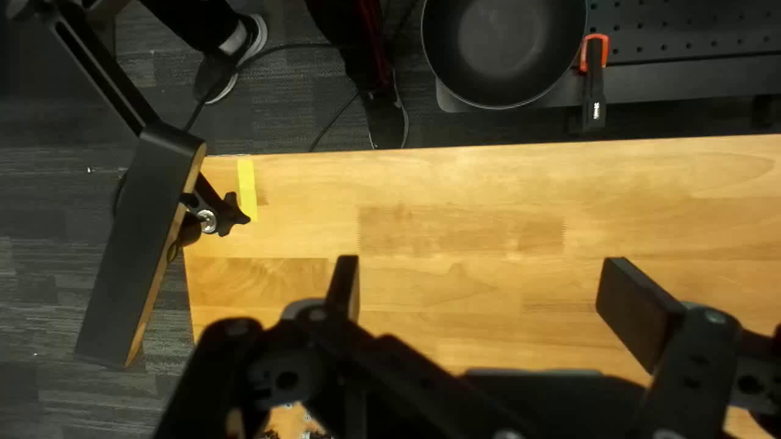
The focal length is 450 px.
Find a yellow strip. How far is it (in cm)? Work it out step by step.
Pixel: (246, 189)
Edges: (243, 157), (249, 216)
Size in the image = √((249 - 243)² + (216 - 157)²) = 59 px
Actual size ≈ 8.7 cm
Distance from the camera = focal length × actual size / size in the image = 450 × 8.7 / 59 = 66.4 cm
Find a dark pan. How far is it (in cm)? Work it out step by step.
Pixel: (504, 42)
Edges: (424, 54), (576, 54)
Size in the image = 576 - 424 = 152 px
Actual size ≈ 17.2 cm
Distance from the camera = focal length × actual size / size in the image = 450 × 17.2 / 152 = 50.9 cm
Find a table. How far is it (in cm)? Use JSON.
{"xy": [457, 183], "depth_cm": 59.0}
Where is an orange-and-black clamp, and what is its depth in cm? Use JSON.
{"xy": [593, 85], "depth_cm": 51.9}
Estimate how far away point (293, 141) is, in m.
1.44
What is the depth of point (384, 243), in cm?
62.2
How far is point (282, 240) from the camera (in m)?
0.65
